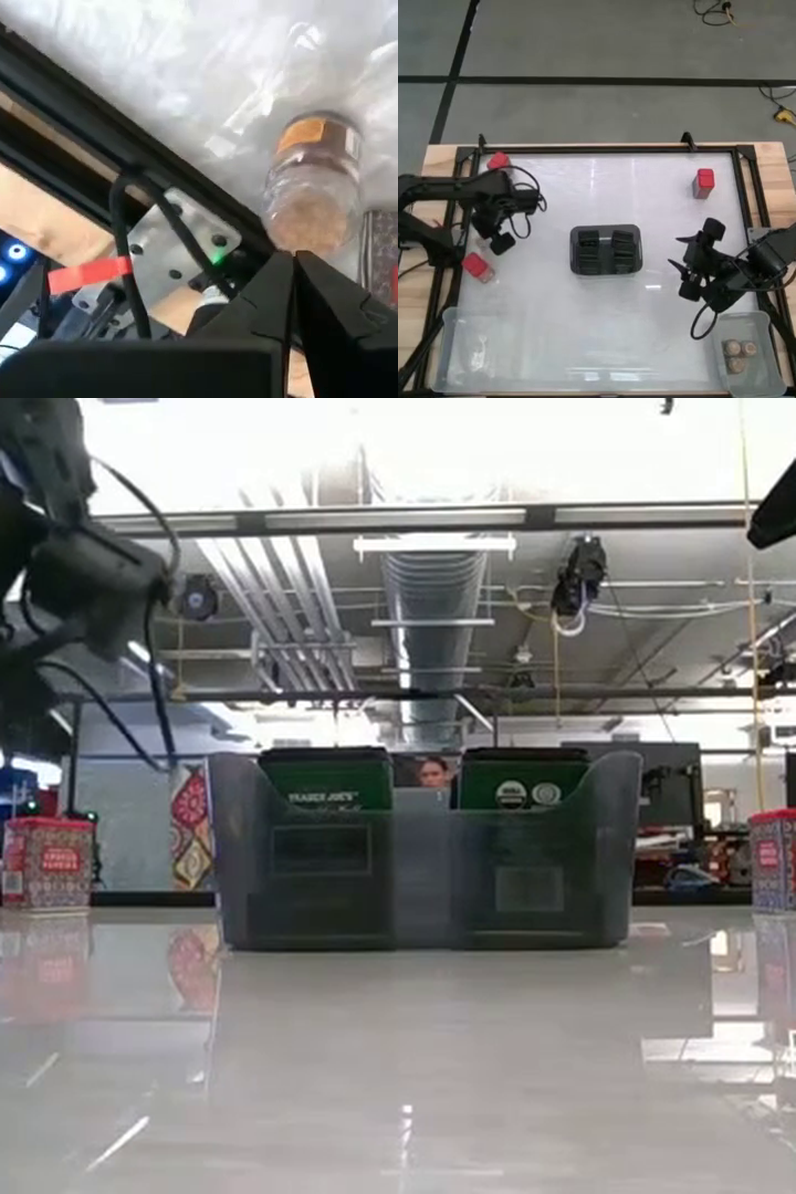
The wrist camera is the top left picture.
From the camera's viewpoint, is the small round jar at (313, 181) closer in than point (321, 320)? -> No
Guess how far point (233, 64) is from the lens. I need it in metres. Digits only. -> 0.162
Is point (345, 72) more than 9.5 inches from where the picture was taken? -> No
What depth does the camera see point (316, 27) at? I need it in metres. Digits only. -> 0.139
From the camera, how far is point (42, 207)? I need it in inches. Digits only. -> 11.6
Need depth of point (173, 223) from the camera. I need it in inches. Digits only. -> 7.9
